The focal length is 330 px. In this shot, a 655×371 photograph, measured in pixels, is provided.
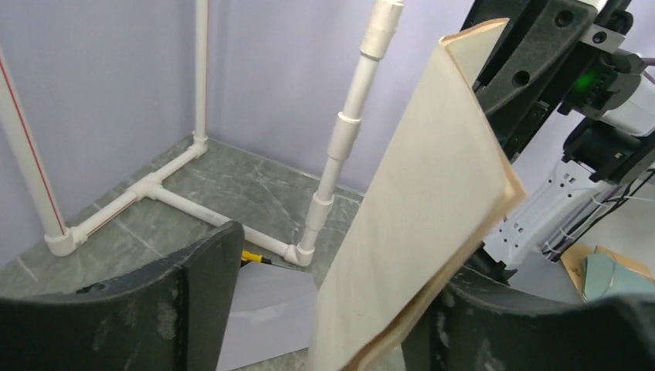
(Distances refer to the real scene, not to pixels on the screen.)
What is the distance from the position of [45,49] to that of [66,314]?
610mm

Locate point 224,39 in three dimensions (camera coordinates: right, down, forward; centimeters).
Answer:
(-24.7, -35.9, 80.2)

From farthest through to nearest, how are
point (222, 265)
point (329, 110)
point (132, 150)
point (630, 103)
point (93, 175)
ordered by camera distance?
point (329, 110)
point (132, 150)
point (93, 175)
point (630, 103)
point (222, 265)

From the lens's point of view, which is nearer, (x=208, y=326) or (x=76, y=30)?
(x=208, y=326)

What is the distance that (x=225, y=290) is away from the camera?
0.399 ft

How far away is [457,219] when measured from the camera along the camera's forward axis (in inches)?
2.88

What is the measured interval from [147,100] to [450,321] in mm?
799

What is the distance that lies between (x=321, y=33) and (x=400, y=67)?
7.47 inches

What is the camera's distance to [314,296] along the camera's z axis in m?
0.60

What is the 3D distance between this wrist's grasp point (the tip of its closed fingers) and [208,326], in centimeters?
6.0

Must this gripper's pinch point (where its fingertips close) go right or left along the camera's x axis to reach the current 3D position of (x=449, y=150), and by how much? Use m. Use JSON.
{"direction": "right", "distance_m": 0.037}

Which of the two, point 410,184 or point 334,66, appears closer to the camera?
point 410,184

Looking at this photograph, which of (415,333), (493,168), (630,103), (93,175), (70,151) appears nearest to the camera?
(493,168)

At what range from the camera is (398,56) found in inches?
28.36

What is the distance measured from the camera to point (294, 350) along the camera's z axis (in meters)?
0.52

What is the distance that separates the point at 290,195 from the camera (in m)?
0.81

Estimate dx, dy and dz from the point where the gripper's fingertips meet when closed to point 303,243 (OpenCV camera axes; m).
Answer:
(-0.037, 0.084, 0.459)

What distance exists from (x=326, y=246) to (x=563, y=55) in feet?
1.91

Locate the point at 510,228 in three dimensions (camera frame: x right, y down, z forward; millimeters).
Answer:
(299, 66, 539)

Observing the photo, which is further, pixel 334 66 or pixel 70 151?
pixel 334 66

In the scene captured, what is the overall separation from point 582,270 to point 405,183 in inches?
37.84

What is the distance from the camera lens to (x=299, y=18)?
73.2cm

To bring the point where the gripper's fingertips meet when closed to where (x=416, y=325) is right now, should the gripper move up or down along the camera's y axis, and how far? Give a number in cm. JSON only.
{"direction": "down", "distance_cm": 2.2}

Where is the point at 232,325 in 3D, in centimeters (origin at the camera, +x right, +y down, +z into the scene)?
(-15.0, 21.8, 52.8)

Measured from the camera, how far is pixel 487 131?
0.07 meters

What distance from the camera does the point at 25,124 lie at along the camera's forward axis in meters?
0.41

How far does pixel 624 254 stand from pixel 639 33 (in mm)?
645
